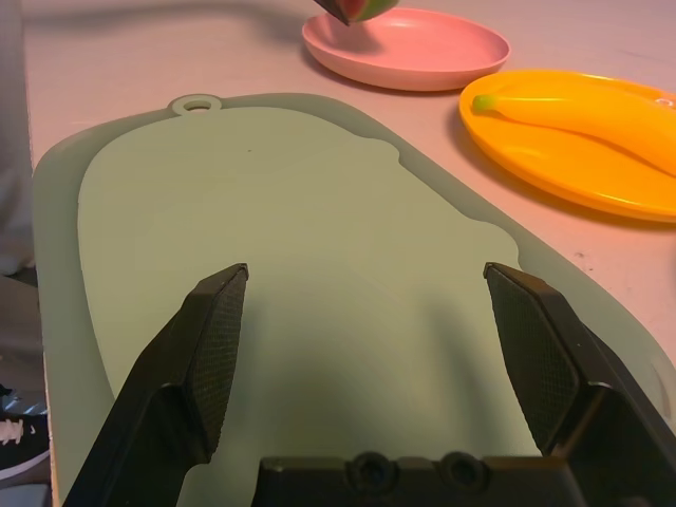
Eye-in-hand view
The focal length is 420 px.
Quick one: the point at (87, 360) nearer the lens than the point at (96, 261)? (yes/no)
yes
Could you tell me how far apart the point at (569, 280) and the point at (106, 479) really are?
about 19.0 cm
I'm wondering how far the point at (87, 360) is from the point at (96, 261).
about 5.2 cm
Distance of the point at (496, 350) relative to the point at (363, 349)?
about 5.2 cm
